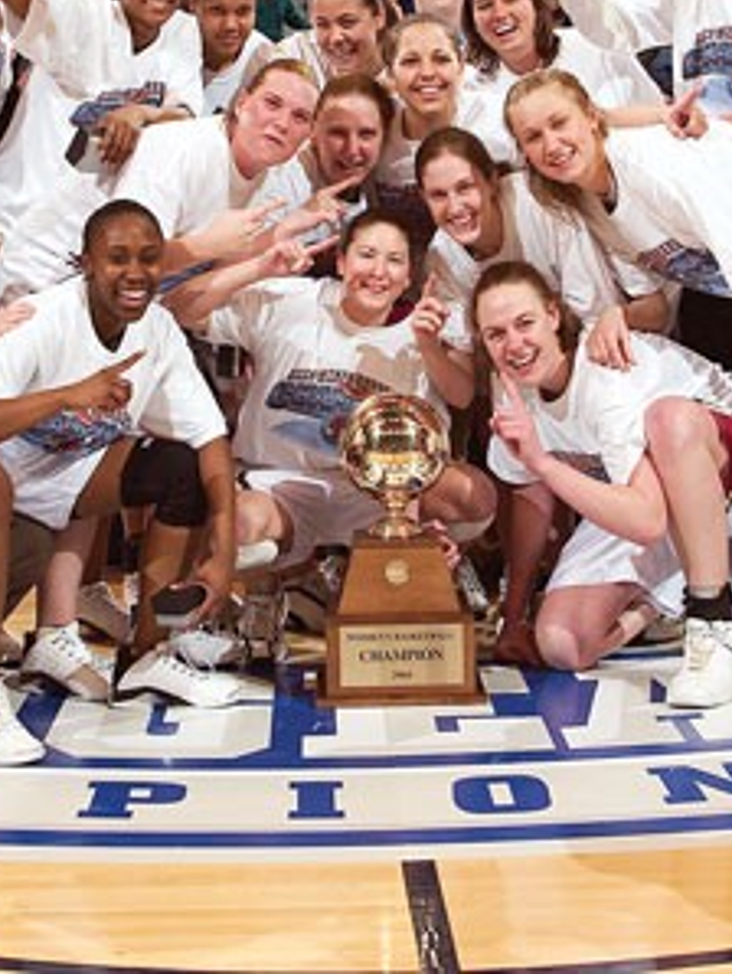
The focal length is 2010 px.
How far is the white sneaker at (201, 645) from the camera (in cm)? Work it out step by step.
Opposite edges: (167, 642), (244, 654)
Actual size across the line of sight ≈ 17.8 cm
Size in pixels = sqrt((244 - 167)^2 + (654 - 642)^2) = 78 px
Distance from the camera = focal length * actual size / size in pixels = 2010 * 17.8 / 78 = 458.7 cm
